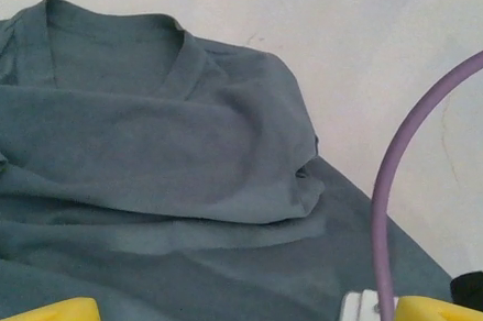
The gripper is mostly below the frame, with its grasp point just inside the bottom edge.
sideways move to the shirt at (141, 150): left by 9.4cm
gripper advance to level with the collar at (113, 40): 39.7cm
the shirt at (141, 150) approach depth from fingertips: 28.8cm
